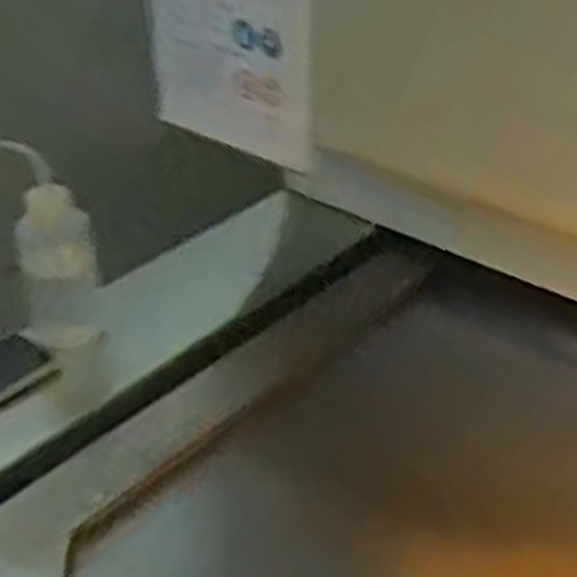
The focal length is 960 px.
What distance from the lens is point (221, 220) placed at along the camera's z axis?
1.406 m

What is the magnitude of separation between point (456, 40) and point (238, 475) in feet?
1.567

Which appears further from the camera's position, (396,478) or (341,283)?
(341,283)

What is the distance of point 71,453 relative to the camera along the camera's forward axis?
94.1 cm

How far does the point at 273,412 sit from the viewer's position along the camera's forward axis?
1007 millimetres

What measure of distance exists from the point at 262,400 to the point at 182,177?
1.554 ft

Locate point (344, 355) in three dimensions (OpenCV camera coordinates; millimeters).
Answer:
(61, 74, 1052)

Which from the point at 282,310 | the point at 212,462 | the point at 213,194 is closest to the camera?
the point at 212,462

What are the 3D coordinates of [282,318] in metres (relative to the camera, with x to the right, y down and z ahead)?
(-0.007, 0.035, 1.130)

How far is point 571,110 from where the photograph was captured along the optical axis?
83.9 cm

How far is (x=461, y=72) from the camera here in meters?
0.887

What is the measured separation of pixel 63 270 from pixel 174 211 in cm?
38.8

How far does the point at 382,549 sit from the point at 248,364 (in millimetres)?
252

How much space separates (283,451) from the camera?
1012mm

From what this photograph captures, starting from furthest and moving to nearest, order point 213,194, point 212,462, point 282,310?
1. point 213,194
2. point 282,310
3. point 212,462

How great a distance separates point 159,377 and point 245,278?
34.4 centimetres

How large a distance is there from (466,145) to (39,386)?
0.503 m

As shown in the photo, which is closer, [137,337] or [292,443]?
[292,443]

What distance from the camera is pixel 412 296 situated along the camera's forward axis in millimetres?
1155

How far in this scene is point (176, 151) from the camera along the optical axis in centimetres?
136.3

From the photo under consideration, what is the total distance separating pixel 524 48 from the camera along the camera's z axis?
839mm

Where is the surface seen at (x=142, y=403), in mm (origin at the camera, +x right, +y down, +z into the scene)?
(-151, 120, 1007)

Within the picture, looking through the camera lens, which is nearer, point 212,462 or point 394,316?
point 212,462
